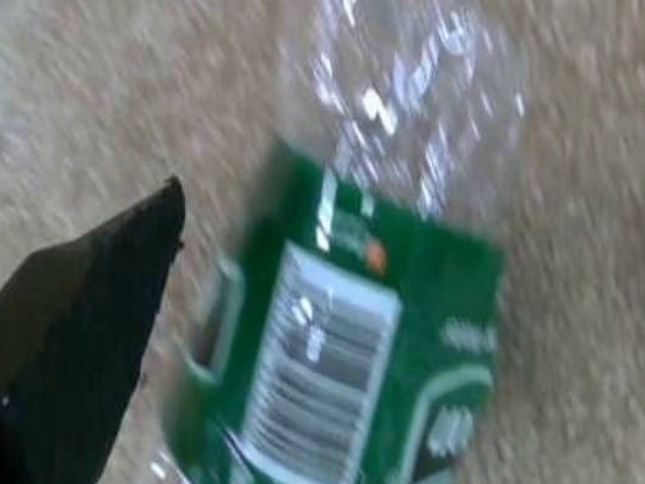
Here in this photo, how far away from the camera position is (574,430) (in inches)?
4.51

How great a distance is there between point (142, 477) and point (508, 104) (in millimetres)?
113

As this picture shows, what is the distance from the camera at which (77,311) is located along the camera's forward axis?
8.9 cm

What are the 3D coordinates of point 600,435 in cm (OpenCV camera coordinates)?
(5.4, 2.8, 11.2)

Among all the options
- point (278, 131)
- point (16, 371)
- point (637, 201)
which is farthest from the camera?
point (278, 131)

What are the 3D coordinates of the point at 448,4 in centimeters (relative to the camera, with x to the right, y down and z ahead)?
(2.8, -4.0, 12.8)

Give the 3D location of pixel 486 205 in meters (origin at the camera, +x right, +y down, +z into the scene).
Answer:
(0.035, -0.006, 0.123)

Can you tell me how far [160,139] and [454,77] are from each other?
7.8 cm

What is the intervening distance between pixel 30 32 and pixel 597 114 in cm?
15.7

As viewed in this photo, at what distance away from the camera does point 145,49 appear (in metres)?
0.162

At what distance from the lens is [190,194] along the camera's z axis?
155 millimetres

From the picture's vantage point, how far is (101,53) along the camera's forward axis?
16.9 centimetres

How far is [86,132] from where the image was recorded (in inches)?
6.67

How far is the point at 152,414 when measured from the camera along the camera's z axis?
162mm

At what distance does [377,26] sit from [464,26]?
0.020 metres

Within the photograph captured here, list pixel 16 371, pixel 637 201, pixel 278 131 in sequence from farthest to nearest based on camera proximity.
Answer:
pixel 278 131 > pixel 637 201 > pixel 16 371

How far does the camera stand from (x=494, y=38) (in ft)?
0.406

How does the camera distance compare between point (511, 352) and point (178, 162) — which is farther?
point (178, 162)

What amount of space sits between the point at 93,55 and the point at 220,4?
41 mm

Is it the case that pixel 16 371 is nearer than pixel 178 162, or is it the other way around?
pixel 16 371

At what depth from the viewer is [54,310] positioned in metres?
0.086

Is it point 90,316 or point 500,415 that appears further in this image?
point 500,415

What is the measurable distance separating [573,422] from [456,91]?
0.057 meters
